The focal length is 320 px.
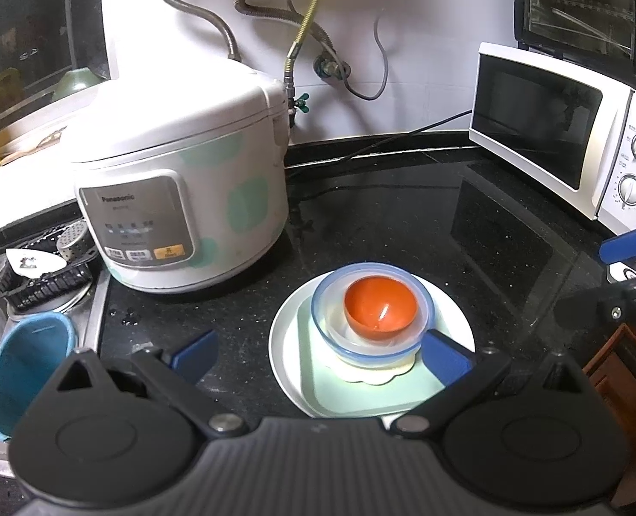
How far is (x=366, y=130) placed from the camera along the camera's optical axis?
0.631m

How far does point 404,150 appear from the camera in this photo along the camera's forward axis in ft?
2.175

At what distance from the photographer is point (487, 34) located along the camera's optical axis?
54.1 cm

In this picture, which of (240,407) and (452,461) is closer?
(452,461)

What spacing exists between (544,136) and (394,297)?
47.0 centimetres

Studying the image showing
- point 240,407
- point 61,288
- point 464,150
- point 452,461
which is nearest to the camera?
point 452,461

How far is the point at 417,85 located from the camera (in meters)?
0.594

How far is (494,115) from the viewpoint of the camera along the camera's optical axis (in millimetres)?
566

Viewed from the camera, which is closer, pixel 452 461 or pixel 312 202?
pixel 452 461

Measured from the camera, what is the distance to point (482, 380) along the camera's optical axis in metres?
0.076

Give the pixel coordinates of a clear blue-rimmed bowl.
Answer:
(328, 322)

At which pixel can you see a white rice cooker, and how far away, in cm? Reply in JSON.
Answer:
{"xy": [178, 185], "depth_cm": 24.3}

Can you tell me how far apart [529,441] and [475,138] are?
756mm

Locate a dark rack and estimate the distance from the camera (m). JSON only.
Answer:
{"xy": [48, 278], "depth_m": 0.338}

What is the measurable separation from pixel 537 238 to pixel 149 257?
523 mm

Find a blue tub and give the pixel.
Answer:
[24, 368]

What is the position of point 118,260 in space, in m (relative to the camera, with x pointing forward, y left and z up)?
(0.283, 0.204, -0.004)

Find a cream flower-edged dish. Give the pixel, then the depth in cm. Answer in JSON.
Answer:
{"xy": [370, 375], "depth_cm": 25.4}

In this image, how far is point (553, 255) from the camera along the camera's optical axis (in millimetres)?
383

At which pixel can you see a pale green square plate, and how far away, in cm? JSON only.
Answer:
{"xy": [349, 394], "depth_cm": 24.9}

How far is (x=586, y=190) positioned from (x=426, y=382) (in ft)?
1.448

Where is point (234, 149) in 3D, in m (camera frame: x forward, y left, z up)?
(0.263, 0.073, 0.095)

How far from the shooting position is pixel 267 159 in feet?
1.012
